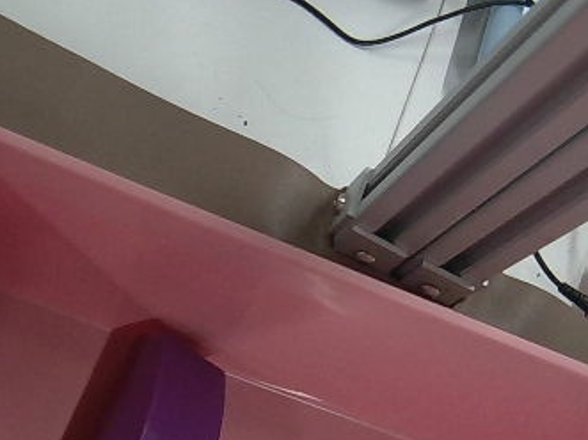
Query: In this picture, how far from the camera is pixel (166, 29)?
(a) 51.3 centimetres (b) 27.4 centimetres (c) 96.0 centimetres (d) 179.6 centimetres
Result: a
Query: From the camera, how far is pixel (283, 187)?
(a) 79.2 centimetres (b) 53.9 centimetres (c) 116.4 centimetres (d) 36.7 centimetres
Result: d
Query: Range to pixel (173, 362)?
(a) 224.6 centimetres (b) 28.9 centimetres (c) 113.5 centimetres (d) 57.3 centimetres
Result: b
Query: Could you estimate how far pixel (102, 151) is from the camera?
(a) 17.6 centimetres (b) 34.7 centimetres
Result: b
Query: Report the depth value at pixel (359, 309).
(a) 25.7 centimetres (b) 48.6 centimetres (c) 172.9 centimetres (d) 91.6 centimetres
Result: a
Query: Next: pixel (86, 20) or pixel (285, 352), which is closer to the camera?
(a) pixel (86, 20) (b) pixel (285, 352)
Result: b
